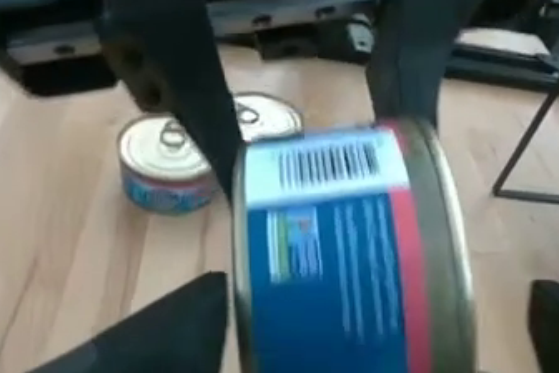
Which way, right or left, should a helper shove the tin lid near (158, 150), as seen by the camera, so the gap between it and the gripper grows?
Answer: Left.
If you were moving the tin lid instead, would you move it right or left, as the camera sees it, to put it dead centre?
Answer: Right.
